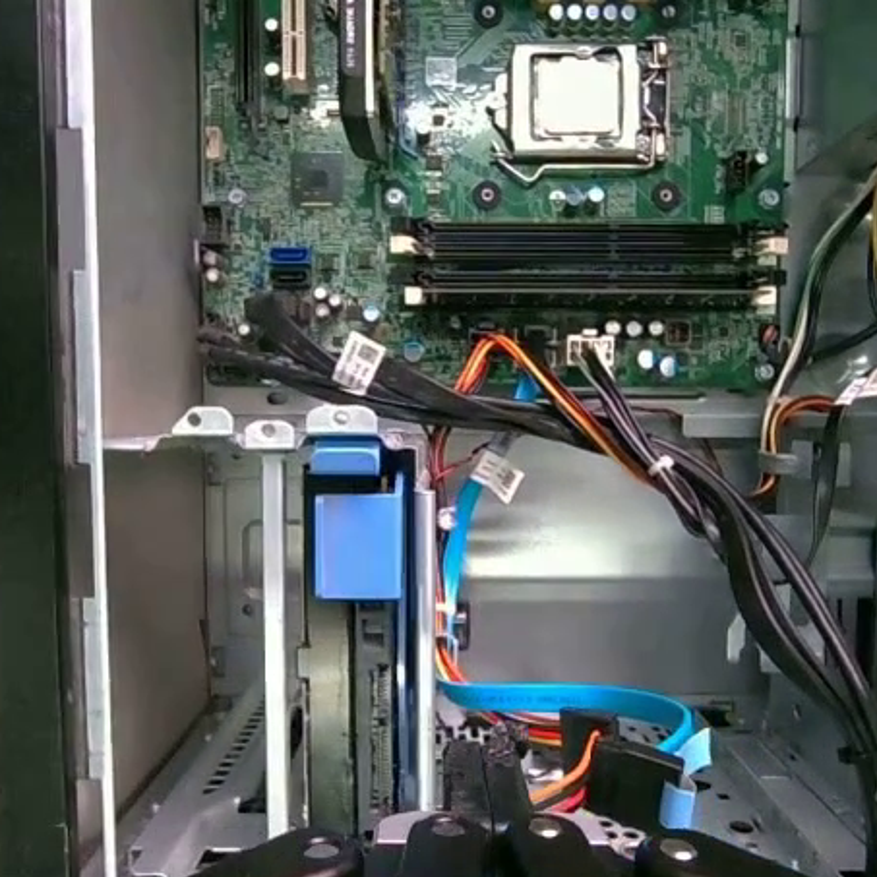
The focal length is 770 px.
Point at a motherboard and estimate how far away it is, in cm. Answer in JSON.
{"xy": [446, 173], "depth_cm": 31.9}
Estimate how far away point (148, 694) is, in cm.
26.0
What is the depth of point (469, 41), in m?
0.316
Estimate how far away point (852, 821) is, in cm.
25.7
